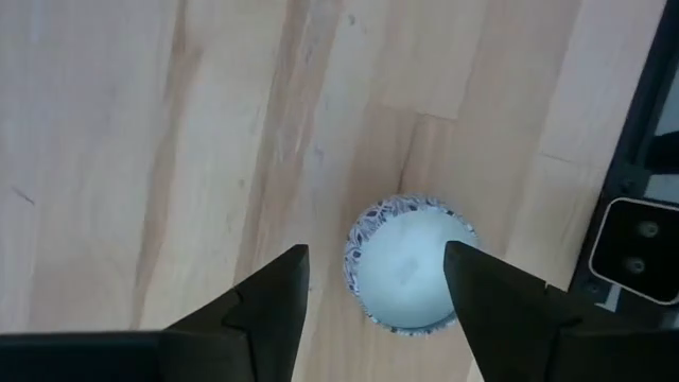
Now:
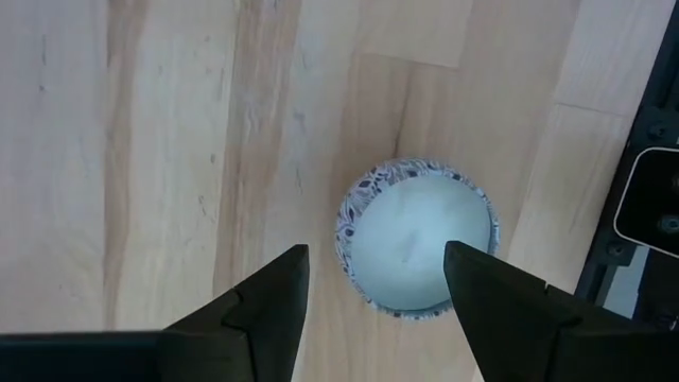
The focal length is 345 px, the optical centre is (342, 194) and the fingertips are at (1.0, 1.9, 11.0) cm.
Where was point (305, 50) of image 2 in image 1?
[328, 97]
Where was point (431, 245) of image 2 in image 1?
[426, 271]
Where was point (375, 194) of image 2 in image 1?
[380, 223]
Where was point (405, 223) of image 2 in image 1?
[405, 250]
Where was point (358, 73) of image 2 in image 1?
[371, 120]
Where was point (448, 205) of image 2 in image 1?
[442, 237]
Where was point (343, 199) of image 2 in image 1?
[352, 225]
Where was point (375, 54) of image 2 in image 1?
[387, 105]
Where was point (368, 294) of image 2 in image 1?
[370, 309]
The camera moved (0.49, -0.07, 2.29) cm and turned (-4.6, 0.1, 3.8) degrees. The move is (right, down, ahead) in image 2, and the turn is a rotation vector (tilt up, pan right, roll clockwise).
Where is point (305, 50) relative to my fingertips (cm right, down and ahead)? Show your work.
In image 1: (328, 97)
Lens distortion: small
Corrected for the turn = (328, 97) rotated by (4.6, -0.1, -3.8) degrees = (320, 68)
Disparity in y = 68 - 50 = 18 px
Pixels from centre = 68 - 194 = -126 px
Depth = (focal length · move down - pixels from centre · move ahead) / disparity = (345 · (-0.07) - (-126) · 2.29) / 18 = (-24.15 - (-288.54)) / 18 = 264.39 / 18 = 14.7 cm
Right of the camera = (x - centre x) · depth / focal length = (305 - 342) · 14.7 / 345 = -1.6 cm
Down from the camera = (y - centre y) · depth / focal length = (50 - 194) · 14.7 / 345 = -6.1 cm
Offset = (right, down, depth) - fingertips = (-1.6, -6.1, 14.7) - (1.0, 1.9, 11.0) = (-2.6, -8.0, 3.7) cm
Is that point where the fingertips would close? no
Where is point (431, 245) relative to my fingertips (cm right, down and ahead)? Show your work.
In image 1: (426, 271)
Lens distortion: small
Corrected for the turn = (426, 271) rotated by (4.6, -0.1, -3.8) degrees = (428, 237)
Disparity in y = 237 - 245 = -8 px, too small to triangulate
Depth by eye ≈ 13.0 cm
Right of the camera = (x - centre x) · depth / focal length = (431 - 342) · 13.0 / 345 = 3.4 cm
Down from the camera = (y - centre y) · depth / focal length = (245 - 194) · 13.0 / 345 = 1.9 cm
Offset = (right, down, depth) - fingertips = (3.4, 1.9, 13.0) - (1.0, 1.9, 11.0) = (2.4, 0.0, 2.0) cm
Is that point where the fingertips would close? no
